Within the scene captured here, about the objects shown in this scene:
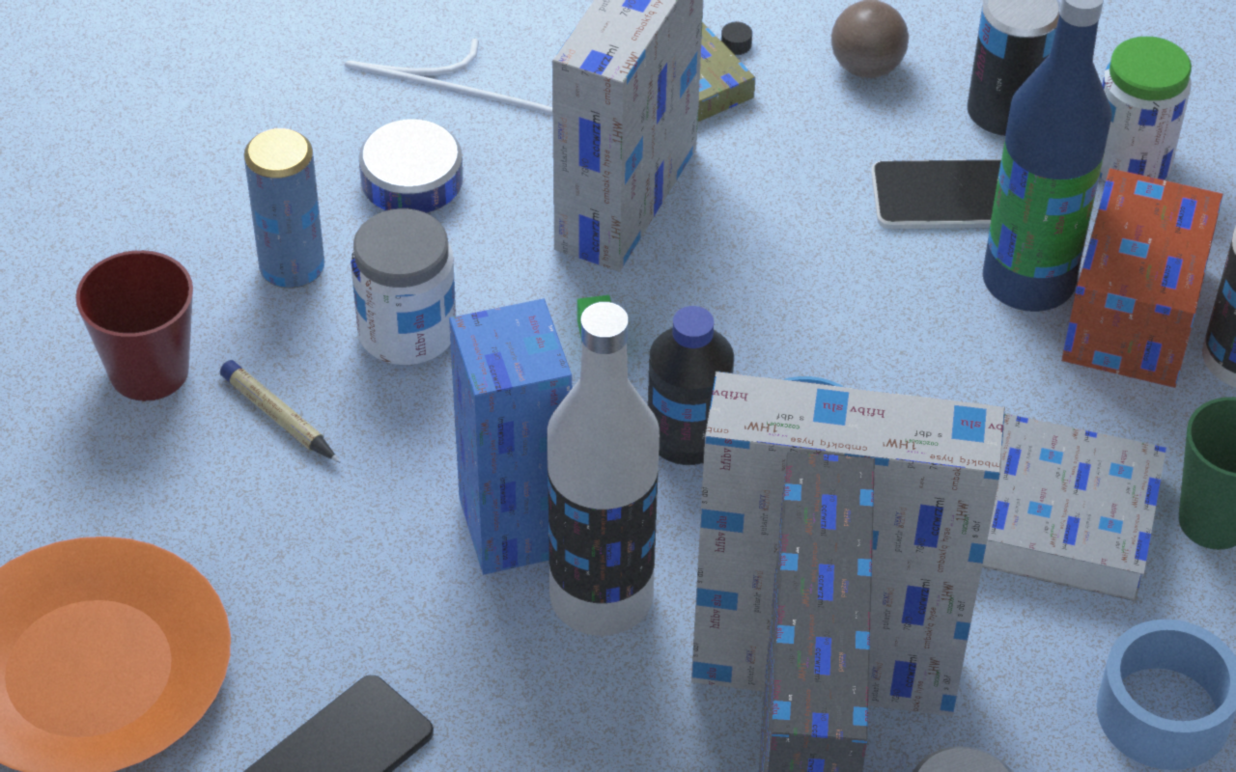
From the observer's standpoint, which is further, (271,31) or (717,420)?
(271,31)

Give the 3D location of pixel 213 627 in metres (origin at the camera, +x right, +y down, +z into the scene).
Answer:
(-0.288, 0.173, 1.894)

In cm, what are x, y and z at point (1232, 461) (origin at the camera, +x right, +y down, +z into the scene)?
(45.7, 5.6, 197.5)

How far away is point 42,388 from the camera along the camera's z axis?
2.061 meters

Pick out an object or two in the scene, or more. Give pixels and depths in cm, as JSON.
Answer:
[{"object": "ball", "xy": [869, 39], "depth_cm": 224.7}, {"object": "cup", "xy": [138, 308], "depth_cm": 206.5}]

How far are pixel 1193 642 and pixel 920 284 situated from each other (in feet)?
1.350

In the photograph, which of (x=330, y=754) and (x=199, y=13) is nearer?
(x=330, y=754)

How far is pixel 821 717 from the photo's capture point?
4.991ft

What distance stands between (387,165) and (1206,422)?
0.692 meters

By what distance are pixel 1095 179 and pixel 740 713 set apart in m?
0.504

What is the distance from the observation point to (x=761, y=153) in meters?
2.236

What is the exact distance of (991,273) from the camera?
6.967ft

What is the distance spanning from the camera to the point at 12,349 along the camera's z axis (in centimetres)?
208.6

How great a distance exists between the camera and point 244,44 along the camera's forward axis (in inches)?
91.16

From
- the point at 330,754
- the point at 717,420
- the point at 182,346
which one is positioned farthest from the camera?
the point at 182,346

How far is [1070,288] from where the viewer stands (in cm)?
212.1

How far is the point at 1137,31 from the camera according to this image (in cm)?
234.0

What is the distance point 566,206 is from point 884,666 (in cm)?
49.1
